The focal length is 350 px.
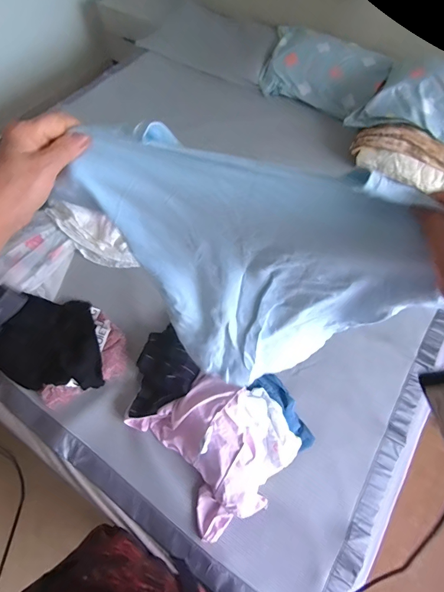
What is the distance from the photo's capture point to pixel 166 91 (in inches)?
62.52

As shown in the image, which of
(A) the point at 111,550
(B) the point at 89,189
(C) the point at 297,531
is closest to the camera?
(B) the point at 89,189

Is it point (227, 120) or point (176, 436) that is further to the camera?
point (227, 120)

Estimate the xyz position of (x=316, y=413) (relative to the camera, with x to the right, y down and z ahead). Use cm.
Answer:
(25.8, 32.1, 95.1)

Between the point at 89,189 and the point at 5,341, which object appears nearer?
the point at 89,189

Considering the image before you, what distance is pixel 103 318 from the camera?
104.3 centimetres

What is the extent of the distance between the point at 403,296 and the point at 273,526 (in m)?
0.72

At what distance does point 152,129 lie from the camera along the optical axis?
1.103 ft

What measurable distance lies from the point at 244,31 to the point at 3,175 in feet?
5.96

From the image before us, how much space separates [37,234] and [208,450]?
834 millimetres

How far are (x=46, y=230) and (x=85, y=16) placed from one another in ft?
6.22

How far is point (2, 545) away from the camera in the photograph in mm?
1130

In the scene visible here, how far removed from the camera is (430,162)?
1.23 metres

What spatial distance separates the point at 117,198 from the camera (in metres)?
0.39

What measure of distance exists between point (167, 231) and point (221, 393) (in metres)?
0.50

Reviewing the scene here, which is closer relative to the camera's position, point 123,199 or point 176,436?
point 123,199

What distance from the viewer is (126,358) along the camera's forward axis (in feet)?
3.17

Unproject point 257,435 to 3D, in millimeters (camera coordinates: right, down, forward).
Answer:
(86, 336, 843)

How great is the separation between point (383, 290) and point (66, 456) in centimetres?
84.0

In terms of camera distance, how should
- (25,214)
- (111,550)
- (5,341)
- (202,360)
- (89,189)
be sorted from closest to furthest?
(25,214) → (89,189) → (111,550) → (202,360) → (5,341)

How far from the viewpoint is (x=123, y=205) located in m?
0.40

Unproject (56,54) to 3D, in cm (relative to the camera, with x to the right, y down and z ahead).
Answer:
(-103.6, -150.8, 218.3)

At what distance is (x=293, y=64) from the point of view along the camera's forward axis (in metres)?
1.59
